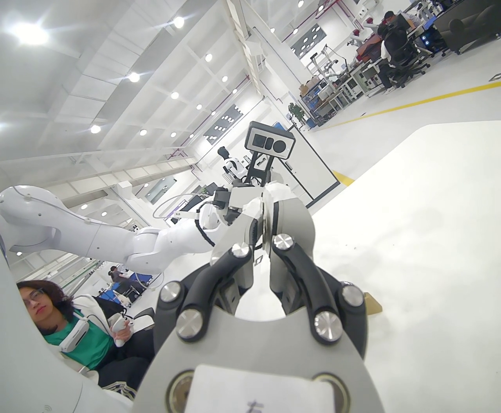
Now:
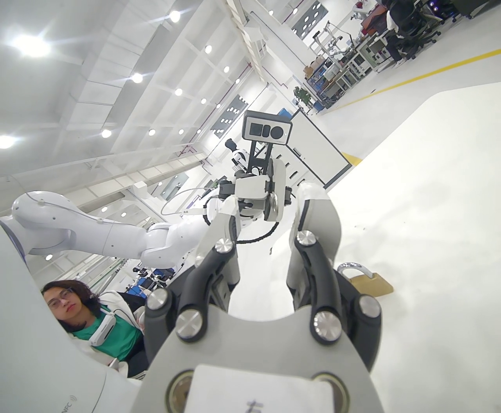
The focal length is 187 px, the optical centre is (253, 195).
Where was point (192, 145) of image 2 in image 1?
[183, 149]
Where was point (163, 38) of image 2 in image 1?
[164, 41]
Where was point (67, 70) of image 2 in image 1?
[63, 61]
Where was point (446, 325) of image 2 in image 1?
[433, 346]
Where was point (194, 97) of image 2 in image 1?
[190, 102]
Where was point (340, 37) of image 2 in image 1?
[336, 61]
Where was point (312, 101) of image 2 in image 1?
[305, 117]
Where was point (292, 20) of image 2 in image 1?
[291, 39]
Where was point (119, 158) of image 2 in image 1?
[107, 155]
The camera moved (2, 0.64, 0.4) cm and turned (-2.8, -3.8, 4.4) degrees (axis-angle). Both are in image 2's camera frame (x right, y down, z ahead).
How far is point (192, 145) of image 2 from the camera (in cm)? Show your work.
In image 1: (183, 149)
Lens distortion: small
Corrected for the turn = (183, 149) rotated by (2.8, 3.8, -4.4) degrees = (192, 145)
Disparity in x = 192 − 192 = 0 px, too small to triangulate
Depth ≈ 624.2 cm
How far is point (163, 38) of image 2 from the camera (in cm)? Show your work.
In image 1: (164, 41)
Lens distortion: too large to triangulate
Depth ≈ 319.9 cm
